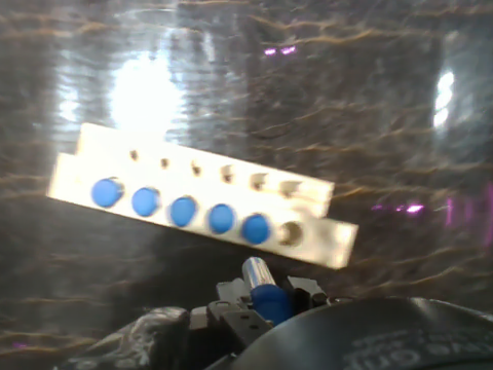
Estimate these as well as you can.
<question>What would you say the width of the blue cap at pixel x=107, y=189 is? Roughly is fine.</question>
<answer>roughly 2 cm</answer>
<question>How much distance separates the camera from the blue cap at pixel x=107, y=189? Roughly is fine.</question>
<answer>The blue cap at pixel x=107, y=189 sits about 32 cm away.</answer>
